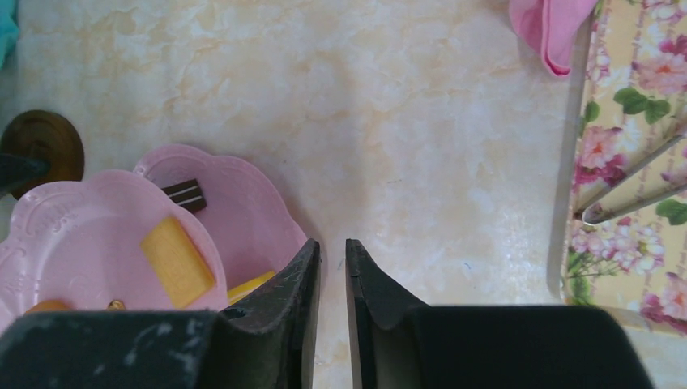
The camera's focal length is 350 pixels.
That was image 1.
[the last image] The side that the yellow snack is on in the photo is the left.
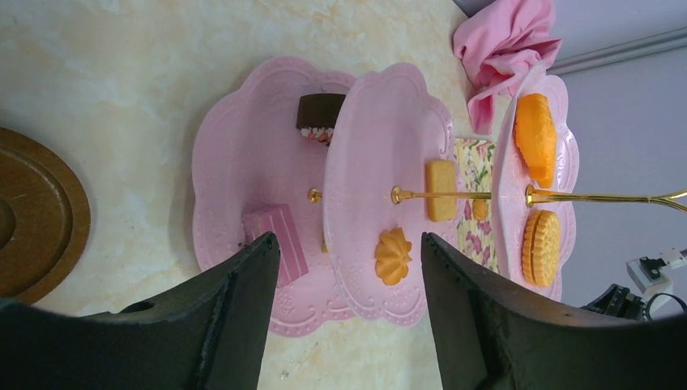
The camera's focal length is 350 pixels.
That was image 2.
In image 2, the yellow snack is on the right.
